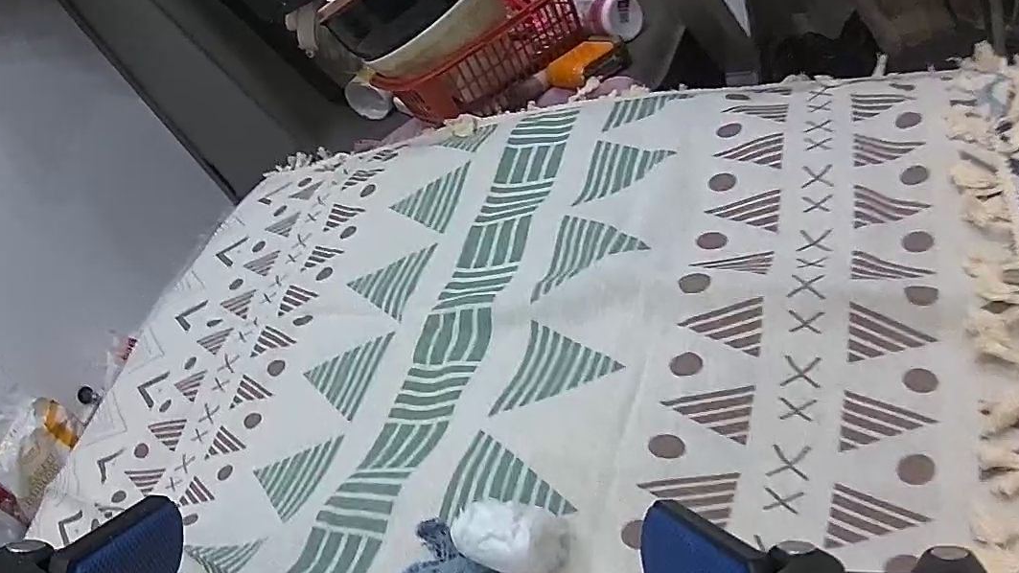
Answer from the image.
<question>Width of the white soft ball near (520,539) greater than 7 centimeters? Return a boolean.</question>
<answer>False</answer>
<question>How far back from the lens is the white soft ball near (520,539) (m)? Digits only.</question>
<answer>0.289</answer>
